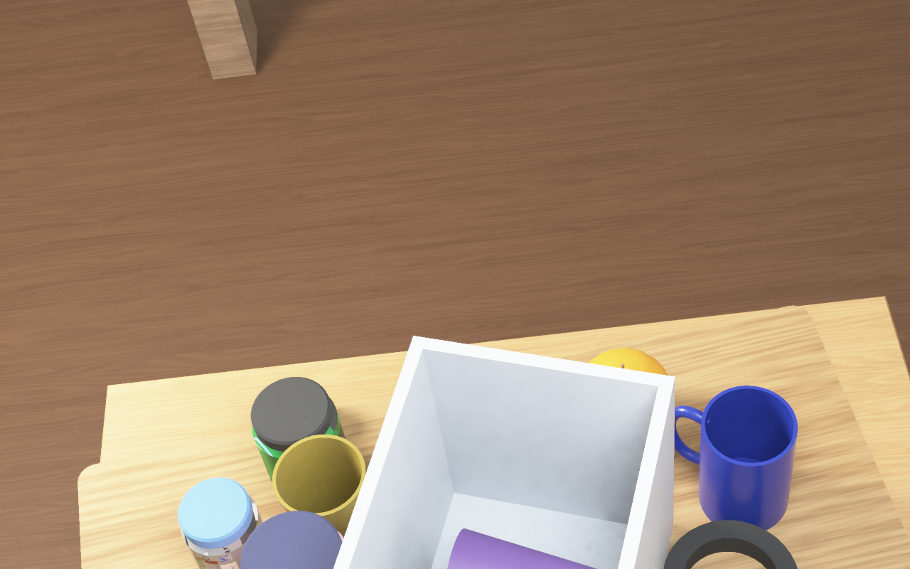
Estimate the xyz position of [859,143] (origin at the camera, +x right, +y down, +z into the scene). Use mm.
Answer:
(698, -243, 2579)

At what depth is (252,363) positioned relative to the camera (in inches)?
95.79

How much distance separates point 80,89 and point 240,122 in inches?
13.64

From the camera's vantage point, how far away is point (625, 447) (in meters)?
1.166

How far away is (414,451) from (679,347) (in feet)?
1.086

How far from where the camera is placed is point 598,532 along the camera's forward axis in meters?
1.261

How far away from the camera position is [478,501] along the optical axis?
129.2 centimetres

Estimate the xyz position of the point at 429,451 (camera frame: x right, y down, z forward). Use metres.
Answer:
(-0.020, 0.134, 1.196)

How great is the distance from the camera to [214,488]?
1220 mm

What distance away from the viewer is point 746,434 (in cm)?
126.0

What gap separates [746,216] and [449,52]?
0.677 metres

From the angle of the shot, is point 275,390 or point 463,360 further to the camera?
point 275,390

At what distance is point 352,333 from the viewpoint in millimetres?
2448

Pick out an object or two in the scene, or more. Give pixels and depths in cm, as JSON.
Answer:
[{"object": "mug", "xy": [747, 439], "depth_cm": 126.5}, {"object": "cup", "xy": [320, 478], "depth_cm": 125.9}]

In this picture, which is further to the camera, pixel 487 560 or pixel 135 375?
pixel 135 375

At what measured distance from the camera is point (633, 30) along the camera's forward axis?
281.0 centimetres

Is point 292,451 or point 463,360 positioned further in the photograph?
point 292,451

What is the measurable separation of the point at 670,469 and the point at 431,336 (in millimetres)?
1279
